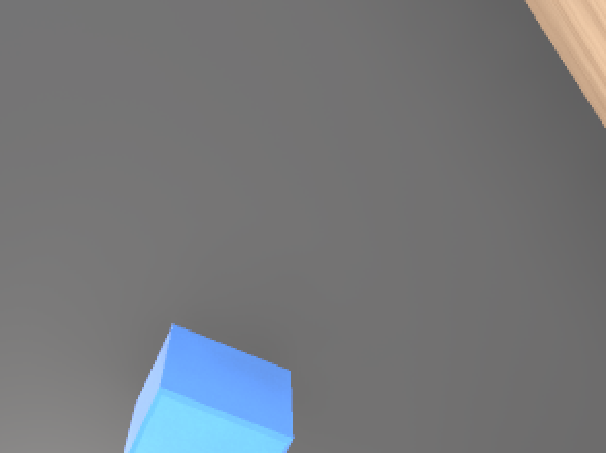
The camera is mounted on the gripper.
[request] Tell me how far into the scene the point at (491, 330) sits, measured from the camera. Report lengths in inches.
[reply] 9.8 in
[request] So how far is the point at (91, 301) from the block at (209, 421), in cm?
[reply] 5.1 cm
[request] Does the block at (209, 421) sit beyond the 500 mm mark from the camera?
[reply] no
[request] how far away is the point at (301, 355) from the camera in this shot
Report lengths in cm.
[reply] 24.9 cm
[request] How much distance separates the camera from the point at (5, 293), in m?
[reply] 0.239 m
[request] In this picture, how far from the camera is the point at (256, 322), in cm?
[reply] 24.5 cm
